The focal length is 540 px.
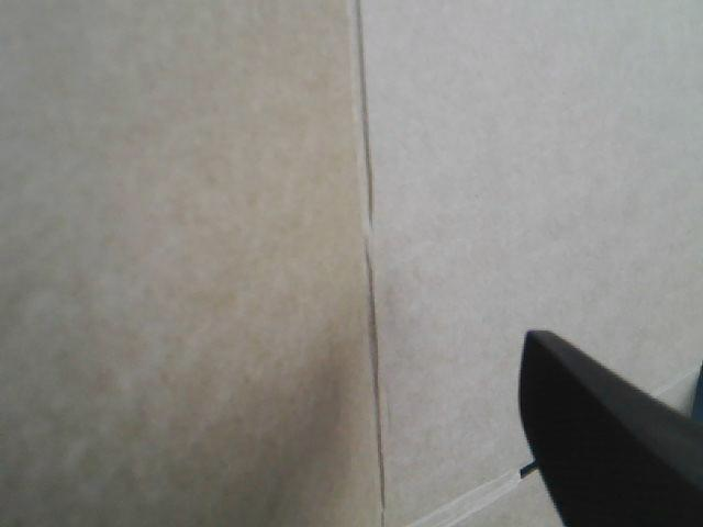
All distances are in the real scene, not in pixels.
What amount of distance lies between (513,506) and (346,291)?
0.13 meters

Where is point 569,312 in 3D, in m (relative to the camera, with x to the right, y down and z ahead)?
(0.080, 0.027, 0.197)

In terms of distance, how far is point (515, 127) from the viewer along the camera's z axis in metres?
0.16

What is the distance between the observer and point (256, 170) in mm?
122

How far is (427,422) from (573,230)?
0.266ft

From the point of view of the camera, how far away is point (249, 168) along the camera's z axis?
0.12 m

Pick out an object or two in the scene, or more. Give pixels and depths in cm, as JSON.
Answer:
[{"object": "board", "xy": [527, 166], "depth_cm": 16.7}]

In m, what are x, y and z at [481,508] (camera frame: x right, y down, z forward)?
(0.049, 0.099, 0.199)

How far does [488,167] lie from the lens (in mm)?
158

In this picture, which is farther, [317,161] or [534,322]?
[534,322]

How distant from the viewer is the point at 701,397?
26.1 cm

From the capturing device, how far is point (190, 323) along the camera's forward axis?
0.12m

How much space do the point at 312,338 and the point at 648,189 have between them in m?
0.14

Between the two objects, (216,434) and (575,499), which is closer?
(575,499)

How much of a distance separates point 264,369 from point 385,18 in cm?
9.0

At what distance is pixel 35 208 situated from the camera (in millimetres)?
102

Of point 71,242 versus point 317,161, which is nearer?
point 71,242

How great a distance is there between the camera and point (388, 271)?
0.15 m
